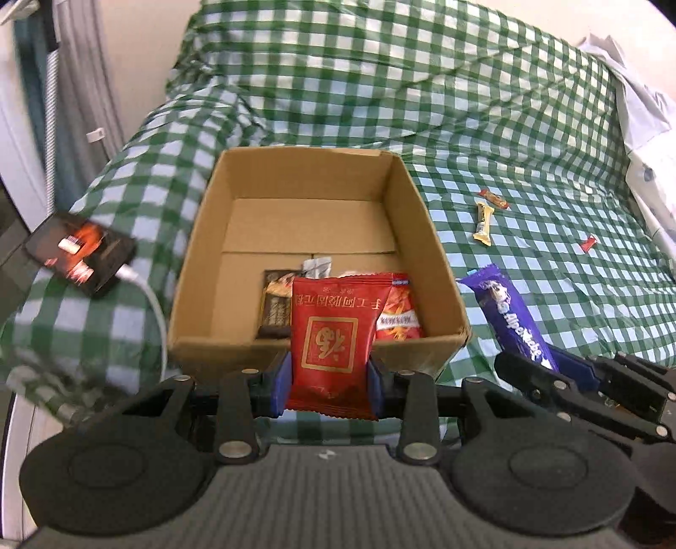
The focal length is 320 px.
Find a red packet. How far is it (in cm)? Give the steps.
Position in the image: (334, 313)
Opposite edges: (333, 415), (342, 277)
Size in pixels = √((342 − 333)² + (415 − 277)²) = 138 px
Physical size ≈ 6.9 cm
Distance = focal length × physical size / size in pixels = 320 × 6.9 / 138 = 16.0 cm
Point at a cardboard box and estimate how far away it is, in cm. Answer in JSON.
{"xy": [275, 206], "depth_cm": 51.5}
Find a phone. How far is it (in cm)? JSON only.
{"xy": [85, 252], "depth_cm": 24.5}
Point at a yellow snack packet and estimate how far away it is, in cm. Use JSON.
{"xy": [482, 235], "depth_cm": 52.9}
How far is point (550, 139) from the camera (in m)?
0.660
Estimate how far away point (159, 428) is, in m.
0.061
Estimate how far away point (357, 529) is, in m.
0.039
